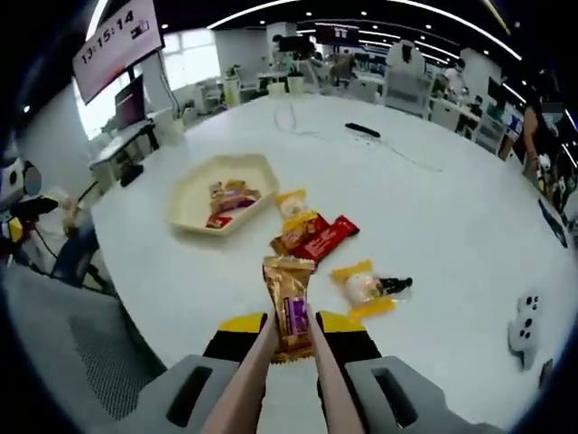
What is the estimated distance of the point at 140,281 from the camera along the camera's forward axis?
22.1 cm

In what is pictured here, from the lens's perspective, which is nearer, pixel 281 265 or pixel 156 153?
pixel 281 265

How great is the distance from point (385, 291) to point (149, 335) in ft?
0.99

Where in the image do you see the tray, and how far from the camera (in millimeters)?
(192,201), 326 millimeters

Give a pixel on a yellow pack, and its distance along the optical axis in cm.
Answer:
[292,208], 27.7 cm

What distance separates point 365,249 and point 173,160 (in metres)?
0.56

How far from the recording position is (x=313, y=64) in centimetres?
141.9

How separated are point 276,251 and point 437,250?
0.24 m

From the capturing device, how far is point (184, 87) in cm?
326.3

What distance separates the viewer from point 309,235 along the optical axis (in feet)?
0.82

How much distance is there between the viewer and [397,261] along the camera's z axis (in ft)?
0.74

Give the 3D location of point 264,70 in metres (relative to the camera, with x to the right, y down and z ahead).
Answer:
(-0.860, -4.780, 4.467)

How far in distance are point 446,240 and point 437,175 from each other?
21.0cm

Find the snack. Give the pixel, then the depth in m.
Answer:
[289, 310], 0.121 m

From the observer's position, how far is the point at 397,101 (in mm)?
1275

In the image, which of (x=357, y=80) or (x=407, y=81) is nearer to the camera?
(x=407, y=81)

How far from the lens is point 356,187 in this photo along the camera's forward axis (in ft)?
1.08

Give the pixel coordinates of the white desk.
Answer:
[470,235]

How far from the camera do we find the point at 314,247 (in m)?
0.24

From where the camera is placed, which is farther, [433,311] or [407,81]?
[407,81]

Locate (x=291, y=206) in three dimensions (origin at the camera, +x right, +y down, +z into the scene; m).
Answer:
(-0.001, -0.026, 0.279)
